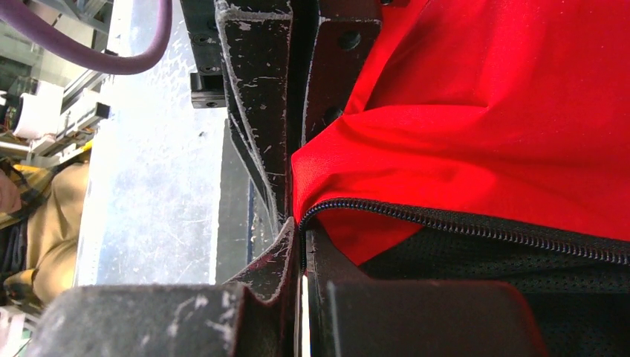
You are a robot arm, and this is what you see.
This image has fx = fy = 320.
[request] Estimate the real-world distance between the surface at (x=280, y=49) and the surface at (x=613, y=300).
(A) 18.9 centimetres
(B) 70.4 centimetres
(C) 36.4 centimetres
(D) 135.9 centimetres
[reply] (A)
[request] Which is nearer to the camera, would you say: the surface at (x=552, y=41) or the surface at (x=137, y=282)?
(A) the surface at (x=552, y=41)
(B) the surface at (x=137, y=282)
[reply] (A)
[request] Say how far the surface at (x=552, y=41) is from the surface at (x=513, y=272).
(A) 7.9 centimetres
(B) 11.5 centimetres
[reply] (B)
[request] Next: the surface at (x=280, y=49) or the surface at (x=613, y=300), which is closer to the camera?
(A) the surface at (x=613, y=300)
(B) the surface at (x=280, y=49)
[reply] (B)
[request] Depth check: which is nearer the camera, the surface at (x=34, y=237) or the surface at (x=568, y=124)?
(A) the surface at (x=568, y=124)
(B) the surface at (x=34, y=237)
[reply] (A)
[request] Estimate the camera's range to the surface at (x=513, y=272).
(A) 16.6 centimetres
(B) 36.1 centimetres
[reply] (A)
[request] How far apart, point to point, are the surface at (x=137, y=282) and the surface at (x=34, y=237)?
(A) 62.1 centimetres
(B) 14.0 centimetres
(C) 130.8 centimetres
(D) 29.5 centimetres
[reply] (A)
